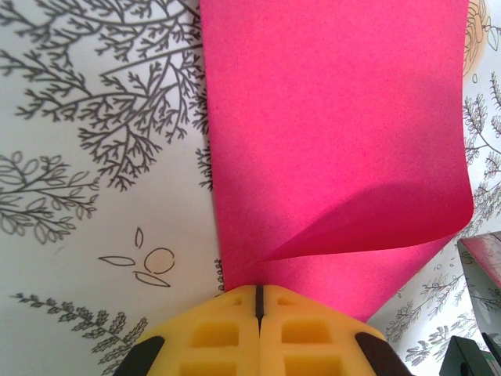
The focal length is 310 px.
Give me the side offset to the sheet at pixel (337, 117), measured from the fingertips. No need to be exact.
Right by 2 cm
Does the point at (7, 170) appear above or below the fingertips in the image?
Above
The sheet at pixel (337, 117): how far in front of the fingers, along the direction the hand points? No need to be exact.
~2 cm
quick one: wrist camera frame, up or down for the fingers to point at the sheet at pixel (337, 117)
Up
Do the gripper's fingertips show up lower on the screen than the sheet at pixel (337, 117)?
Yes
